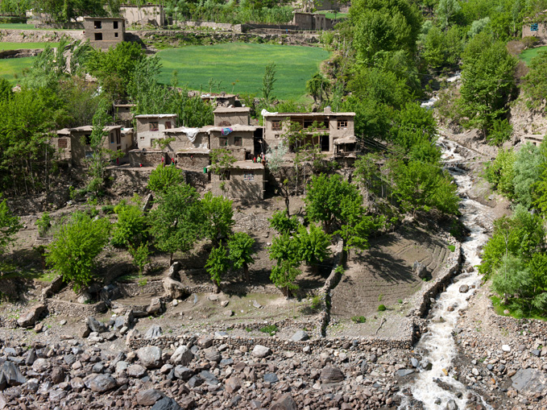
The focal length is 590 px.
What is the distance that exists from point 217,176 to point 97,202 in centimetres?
1199

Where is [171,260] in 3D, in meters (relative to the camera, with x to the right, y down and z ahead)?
(-8.55, 4.64, 49.37)

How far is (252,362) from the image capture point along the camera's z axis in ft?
133

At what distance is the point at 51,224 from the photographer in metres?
53.3

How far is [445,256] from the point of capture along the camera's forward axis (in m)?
53.9

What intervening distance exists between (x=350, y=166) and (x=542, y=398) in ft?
95.7

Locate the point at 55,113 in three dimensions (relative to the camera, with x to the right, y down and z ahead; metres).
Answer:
(-22.97, -9.66, 62.11)

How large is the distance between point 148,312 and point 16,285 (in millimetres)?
11484

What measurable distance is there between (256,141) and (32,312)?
92.2 ft

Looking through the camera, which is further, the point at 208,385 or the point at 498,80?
the point at 498,80

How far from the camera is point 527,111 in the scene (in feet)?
249

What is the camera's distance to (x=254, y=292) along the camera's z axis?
1840 inches

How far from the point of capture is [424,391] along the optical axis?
38.6 metres

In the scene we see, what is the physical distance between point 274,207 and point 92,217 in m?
16.9

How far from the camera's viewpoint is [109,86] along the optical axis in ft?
250

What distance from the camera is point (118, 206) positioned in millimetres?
53621

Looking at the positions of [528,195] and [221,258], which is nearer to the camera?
[221,258]

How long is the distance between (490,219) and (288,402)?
33.6m

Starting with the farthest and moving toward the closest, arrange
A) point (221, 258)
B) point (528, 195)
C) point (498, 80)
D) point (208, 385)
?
1. point (498, 80)
2. point (528, 195)
3. point (221, 258)
4. point (208, 385)

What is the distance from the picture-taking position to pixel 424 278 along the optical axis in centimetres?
4972

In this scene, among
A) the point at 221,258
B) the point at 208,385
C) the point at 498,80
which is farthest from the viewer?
the point at 498,80

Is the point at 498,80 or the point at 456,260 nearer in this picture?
the point at 456,260

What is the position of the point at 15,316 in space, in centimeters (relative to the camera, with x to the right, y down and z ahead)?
(-1980, 860, 4531)
